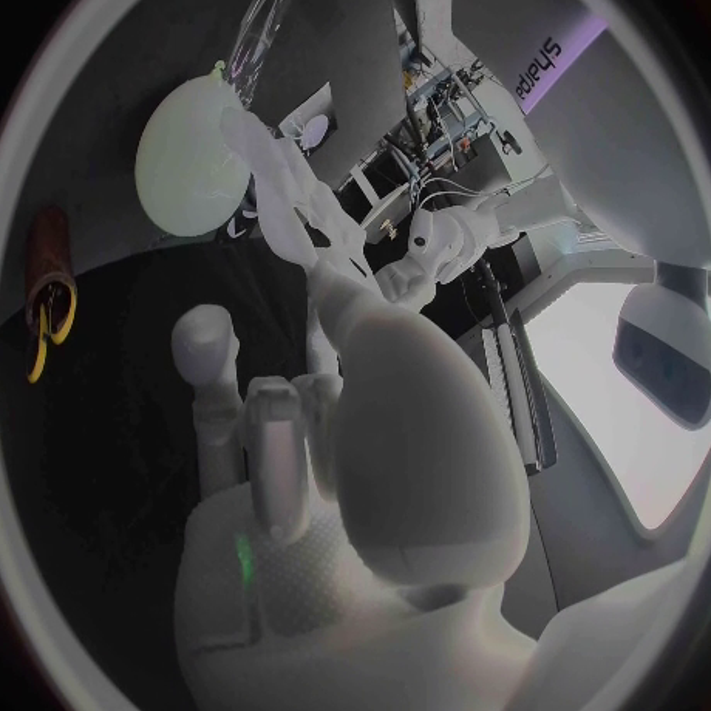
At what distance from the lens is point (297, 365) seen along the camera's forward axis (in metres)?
0.94

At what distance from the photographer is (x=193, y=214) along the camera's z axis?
0.19 m

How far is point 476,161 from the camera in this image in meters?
1.08

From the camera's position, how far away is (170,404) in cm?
42.4
